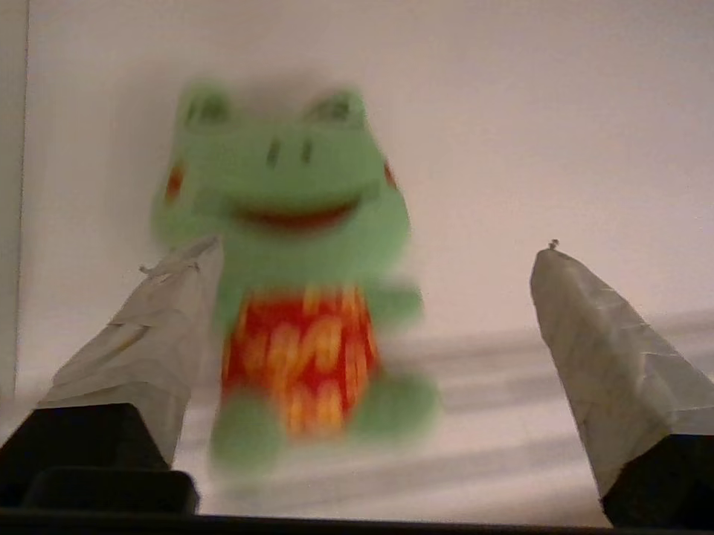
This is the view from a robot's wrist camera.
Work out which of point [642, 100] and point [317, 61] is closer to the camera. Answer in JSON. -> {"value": "point [317, 61]"}
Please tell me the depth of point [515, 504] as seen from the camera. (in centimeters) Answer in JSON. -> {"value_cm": 29.7}
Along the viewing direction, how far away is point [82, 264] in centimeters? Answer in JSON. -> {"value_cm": 25.9}
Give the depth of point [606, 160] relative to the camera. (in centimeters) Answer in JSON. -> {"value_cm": 36.1}
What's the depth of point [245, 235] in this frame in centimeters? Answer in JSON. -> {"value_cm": 21.4}
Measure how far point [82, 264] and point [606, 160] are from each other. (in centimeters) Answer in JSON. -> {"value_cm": 35.6}
